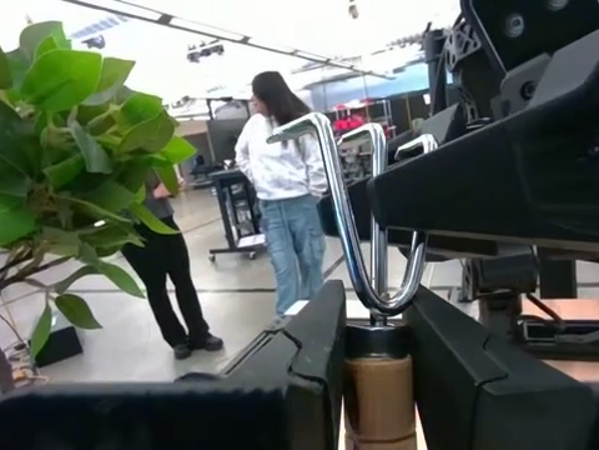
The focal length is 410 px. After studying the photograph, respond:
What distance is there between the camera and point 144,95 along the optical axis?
240mm

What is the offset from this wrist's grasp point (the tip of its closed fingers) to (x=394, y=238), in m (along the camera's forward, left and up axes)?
(0.005, -0.007, 0.016)

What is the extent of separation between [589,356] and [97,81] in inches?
22.76

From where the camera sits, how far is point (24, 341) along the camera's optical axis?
309.7cm

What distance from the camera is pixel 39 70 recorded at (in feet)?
0.604

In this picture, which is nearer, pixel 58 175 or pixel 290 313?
pixel 58 175

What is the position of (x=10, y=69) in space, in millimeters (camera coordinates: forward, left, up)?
(177, 118, 64)

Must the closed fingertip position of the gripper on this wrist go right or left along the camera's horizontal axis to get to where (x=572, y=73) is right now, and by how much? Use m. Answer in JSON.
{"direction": "right", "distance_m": 0.049}

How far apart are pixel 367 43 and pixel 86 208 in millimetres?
4794

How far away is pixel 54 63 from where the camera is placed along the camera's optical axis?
18.5 centimetres

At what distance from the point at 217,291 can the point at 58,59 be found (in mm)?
3556

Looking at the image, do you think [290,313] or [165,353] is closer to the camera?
[290,313]

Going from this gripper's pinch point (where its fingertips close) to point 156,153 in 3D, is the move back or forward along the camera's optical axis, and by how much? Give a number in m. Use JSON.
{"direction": "forward", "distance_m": 0.123}

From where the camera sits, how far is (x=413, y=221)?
0.314 ft

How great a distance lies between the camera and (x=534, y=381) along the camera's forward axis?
5.5 centimetres

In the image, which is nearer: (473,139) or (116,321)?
(473,139)

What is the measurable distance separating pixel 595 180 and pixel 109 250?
9.30 inches

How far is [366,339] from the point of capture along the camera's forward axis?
0.275 feet

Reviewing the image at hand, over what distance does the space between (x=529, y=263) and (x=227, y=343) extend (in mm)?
2438

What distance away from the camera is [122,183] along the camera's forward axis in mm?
236

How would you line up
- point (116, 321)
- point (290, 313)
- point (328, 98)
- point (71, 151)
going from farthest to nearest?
1. point (328, 98)
2. point (116, 321)
3. point (290, 313)
4. point (71, 151)

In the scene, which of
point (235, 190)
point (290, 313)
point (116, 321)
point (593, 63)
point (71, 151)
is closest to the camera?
point (593, 63)

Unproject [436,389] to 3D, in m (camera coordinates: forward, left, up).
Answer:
(0.074, -0.026, -0.031)

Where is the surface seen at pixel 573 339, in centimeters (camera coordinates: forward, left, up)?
(48.2, -35.1, -14.7)

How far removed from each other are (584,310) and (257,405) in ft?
2.284

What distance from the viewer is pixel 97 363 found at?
2866 millimetres

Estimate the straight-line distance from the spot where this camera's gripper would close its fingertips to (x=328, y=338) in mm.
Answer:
39
